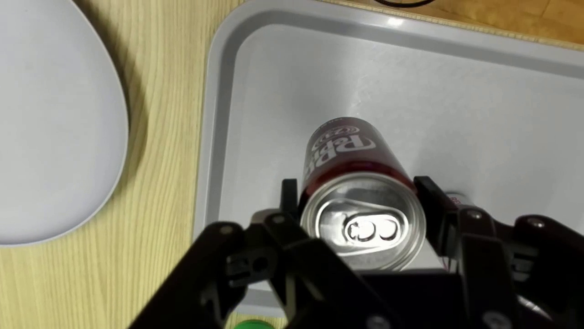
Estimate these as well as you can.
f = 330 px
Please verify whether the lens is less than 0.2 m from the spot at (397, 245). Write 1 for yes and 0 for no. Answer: 1
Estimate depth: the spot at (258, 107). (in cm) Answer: It's about 29.2 cm away.
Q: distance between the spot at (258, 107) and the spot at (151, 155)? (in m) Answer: 0.109 m
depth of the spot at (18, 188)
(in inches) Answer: It's 12.2 in away.
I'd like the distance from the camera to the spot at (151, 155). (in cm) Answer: The depth is 30.7 cm.
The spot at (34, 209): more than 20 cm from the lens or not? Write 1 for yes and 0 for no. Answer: 1
